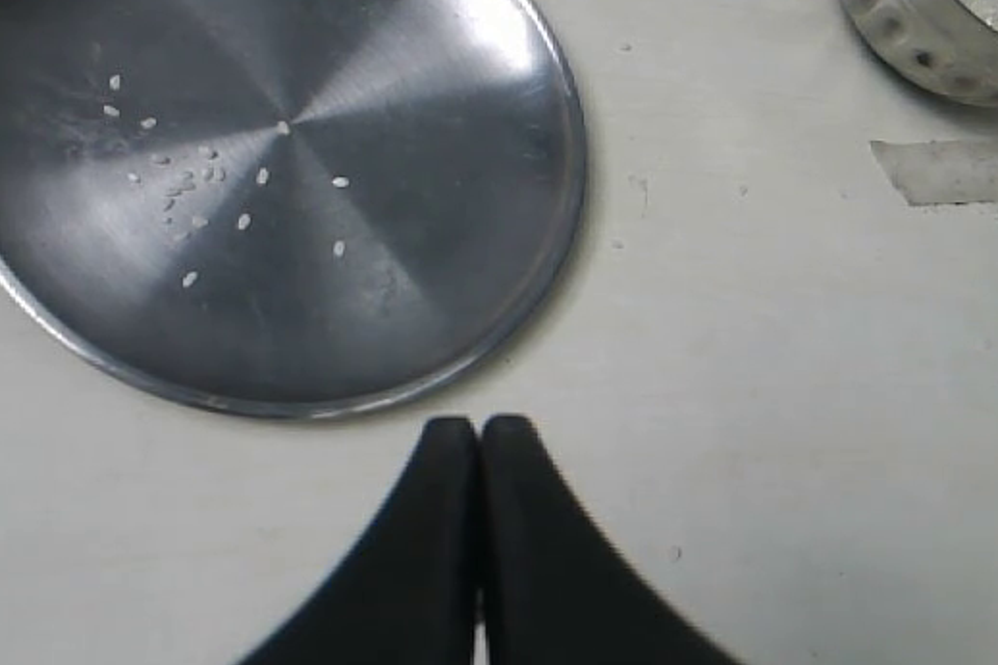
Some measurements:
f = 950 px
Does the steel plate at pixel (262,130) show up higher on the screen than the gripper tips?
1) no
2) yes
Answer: 2
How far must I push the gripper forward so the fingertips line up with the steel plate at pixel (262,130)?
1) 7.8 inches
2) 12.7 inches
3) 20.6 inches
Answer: 1
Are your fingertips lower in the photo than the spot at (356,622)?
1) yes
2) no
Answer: 2
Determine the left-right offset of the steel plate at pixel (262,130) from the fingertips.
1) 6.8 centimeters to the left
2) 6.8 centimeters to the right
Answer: 1
